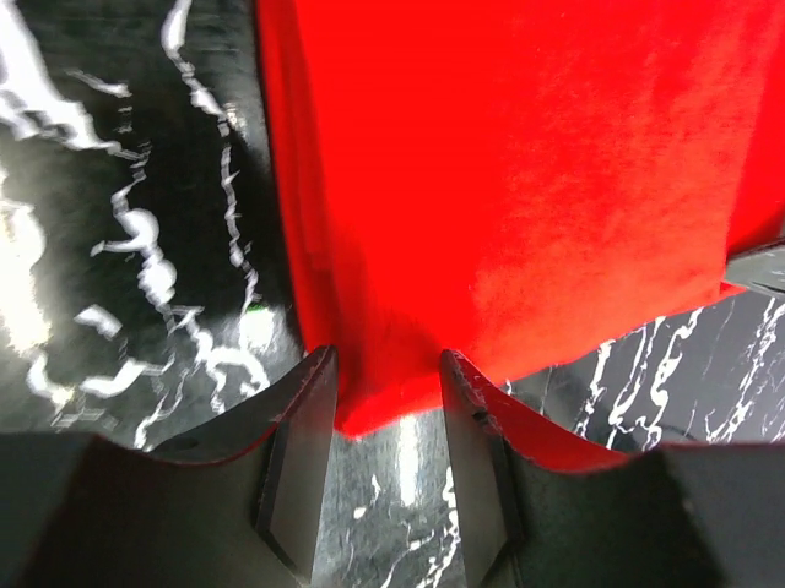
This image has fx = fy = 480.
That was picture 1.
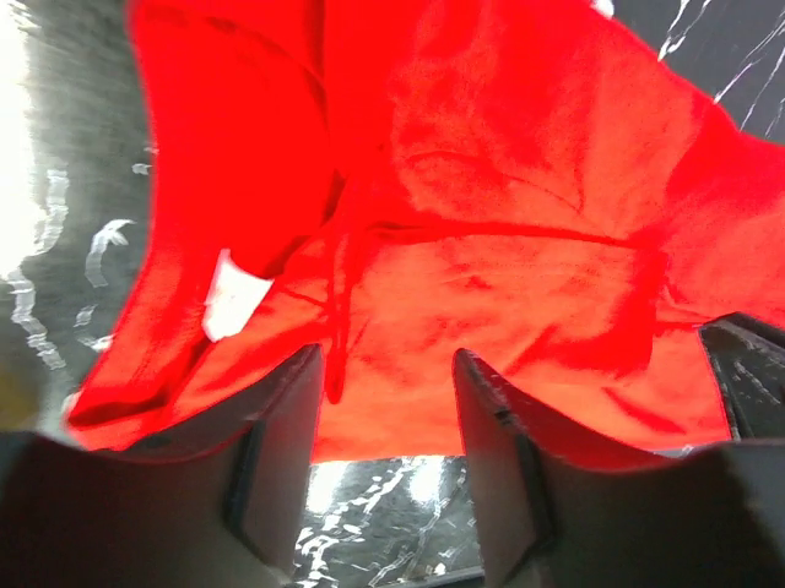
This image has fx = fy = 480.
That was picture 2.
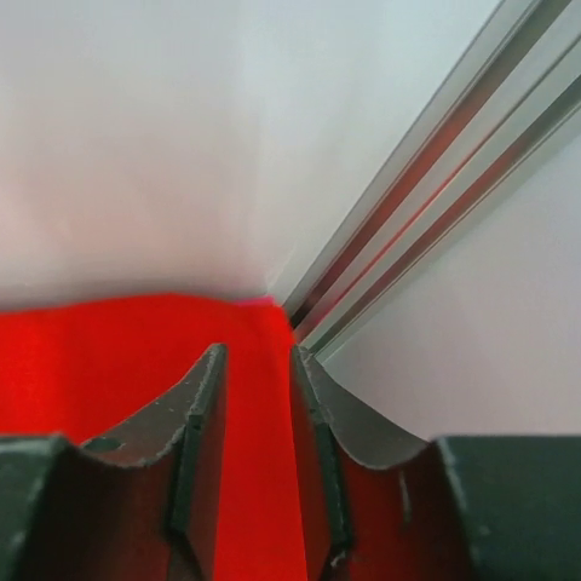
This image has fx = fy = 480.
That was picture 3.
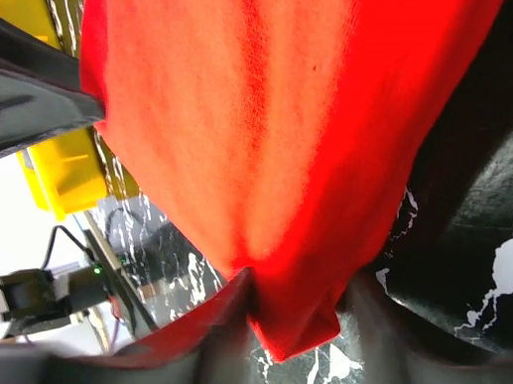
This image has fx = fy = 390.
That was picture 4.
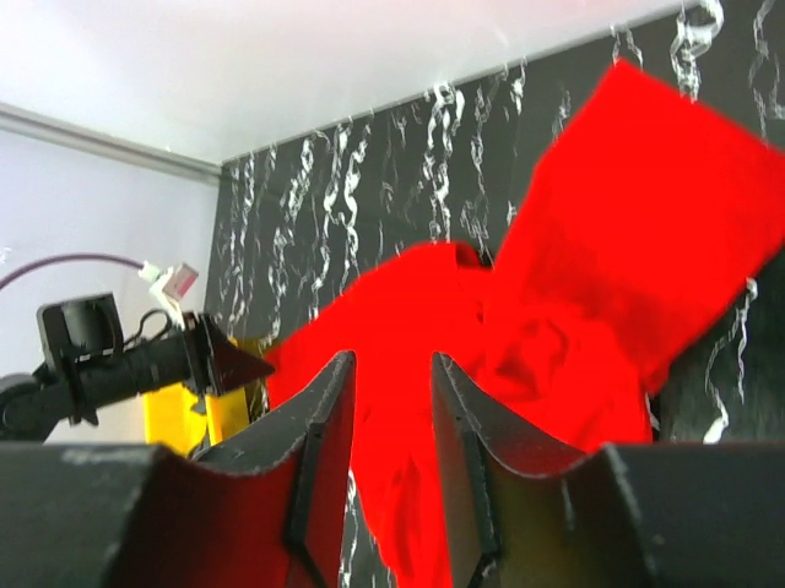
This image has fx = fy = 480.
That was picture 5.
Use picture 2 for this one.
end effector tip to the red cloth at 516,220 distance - 9.5 centimeters
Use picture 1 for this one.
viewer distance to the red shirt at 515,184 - 16.0 centimeters
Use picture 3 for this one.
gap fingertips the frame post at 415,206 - 8.5 centimeters
